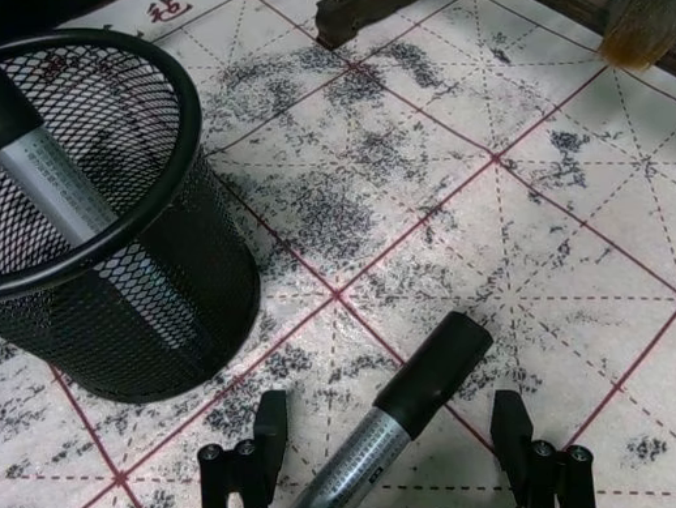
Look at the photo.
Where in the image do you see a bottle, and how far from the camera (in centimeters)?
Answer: This image doesn't seem to have a bottle in it.
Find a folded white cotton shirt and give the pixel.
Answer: There isn't a folded white cotton shirt in this view.
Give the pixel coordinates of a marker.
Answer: x=437, y=357
